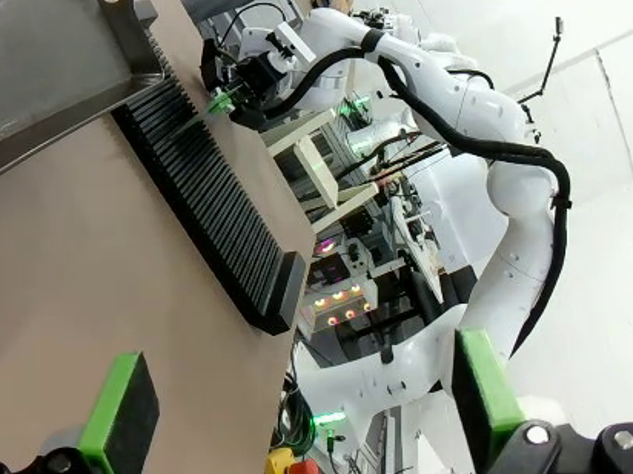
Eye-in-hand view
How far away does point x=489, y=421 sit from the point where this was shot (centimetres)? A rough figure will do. Roughly 11 centimetres.
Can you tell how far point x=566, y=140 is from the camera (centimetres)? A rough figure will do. Estimated at 440 centimetres.
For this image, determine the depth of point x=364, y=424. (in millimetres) About 1047 millimetres from the camera.
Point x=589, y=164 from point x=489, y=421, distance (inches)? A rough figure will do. Close to 198 inches.
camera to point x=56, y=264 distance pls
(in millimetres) 453 millimetres or so.
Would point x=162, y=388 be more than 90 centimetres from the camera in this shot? no
